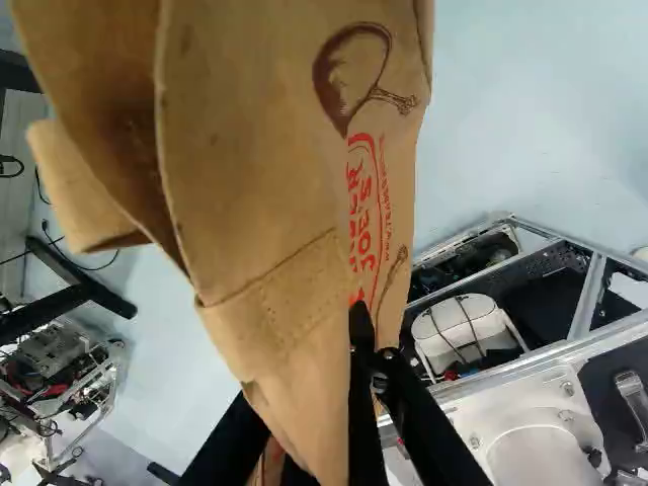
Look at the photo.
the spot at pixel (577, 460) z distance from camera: 10.5 inches
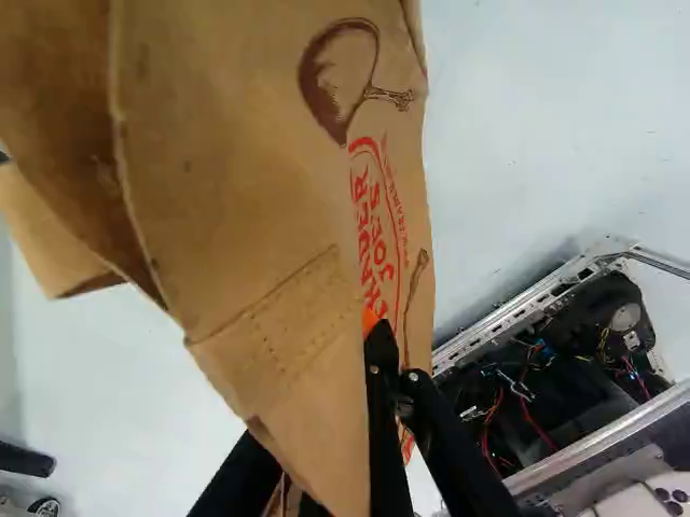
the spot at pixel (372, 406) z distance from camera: 4.3 inches
